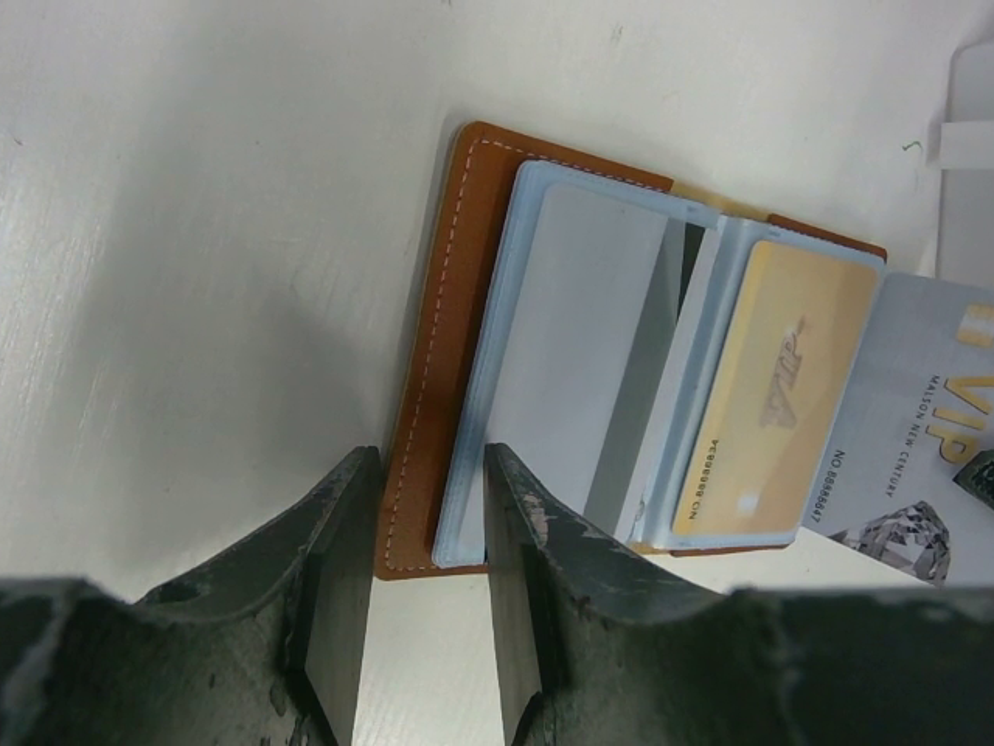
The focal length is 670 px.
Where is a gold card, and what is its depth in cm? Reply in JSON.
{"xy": [805, 288], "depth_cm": 18.1}
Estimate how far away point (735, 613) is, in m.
0.033
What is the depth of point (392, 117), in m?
0.126
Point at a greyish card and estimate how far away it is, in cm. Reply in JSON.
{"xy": [965, 381], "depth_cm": 18.1}
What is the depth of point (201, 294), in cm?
11.9
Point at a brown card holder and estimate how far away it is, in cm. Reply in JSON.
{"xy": [490, 148], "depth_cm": 13.4}
